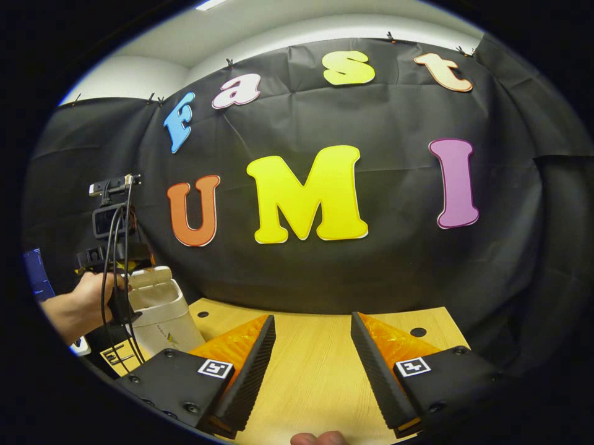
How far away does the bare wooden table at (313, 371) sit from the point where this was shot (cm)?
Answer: 40.9 cm.
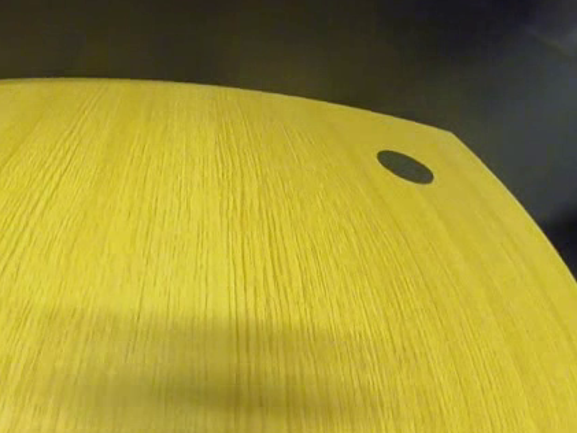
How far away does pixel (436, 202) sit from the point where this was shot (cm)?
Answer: 40.3 cm.
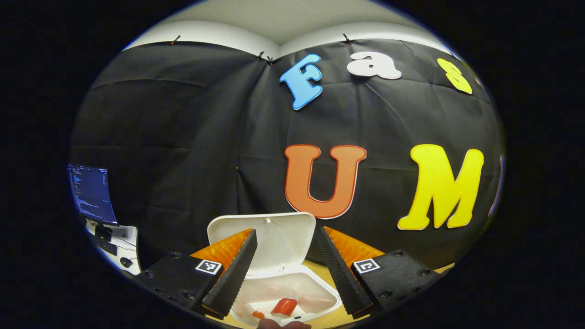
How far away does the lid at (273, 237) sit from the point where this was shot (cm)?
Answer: 21.5 cm.
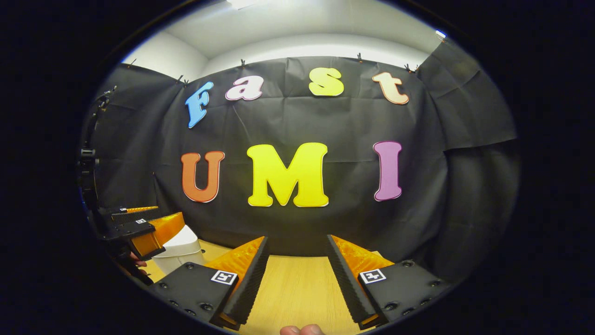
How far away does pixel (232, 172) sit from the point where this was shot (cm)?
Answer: 66.9 cm.
